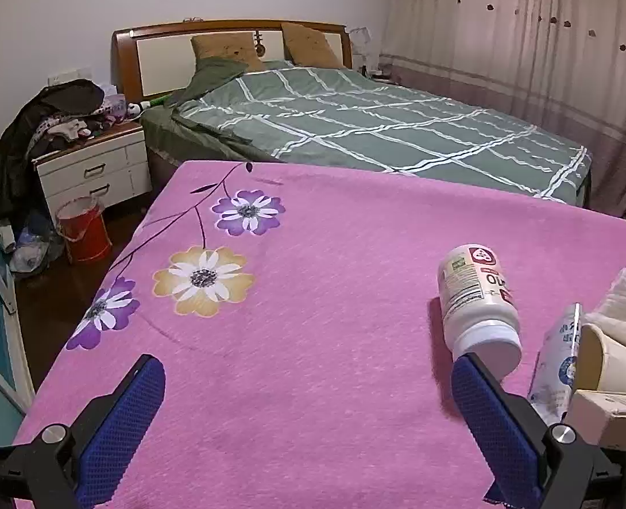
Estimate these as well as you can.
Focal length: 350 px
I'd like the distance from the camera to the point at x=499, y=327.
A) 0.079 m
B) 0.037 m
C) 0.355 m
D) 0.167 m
D
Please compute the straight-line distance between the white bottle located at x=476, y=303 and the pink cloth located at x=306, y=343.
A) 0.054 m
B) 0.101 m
B
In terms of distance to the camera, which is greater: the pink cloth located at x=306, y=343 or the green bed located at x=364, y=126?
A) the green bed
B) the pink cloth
A
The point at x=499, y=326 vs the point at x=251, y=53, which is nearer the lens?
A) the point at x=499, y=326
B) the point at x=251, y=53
A
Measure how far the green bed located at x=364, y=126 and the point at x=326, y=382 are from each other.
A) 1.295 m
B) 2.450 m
A
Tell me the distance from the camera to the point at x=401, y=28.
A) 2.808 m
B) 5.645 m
A
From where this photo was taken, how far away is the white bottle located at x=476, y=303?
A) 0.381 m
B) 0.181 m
B
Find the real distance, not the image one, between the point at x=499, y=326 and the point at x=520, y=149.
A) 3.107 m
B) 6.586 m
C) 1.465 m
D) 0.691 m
C
